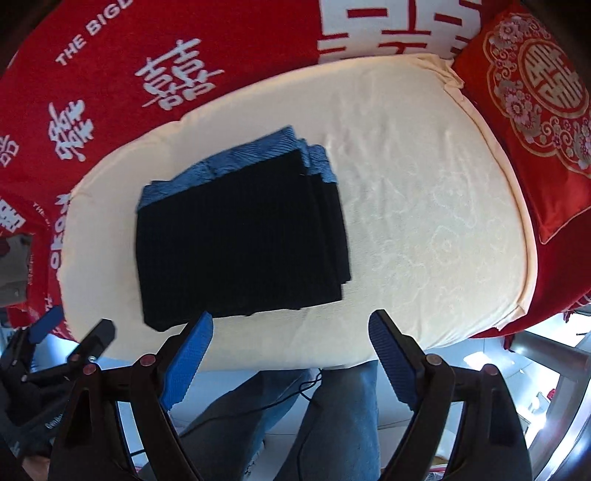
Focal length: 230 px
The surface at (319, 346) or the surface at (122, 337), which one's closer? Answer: the surface at (319, 346)
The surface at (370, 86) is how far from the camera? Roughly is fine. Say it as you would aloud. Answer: two hundred ninety-nine millimetres
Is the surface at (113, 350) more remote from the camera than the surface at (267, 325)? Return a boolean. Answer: true
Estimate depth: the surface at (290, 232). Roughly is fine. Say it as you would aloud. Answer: two hundred eighteen millimetres
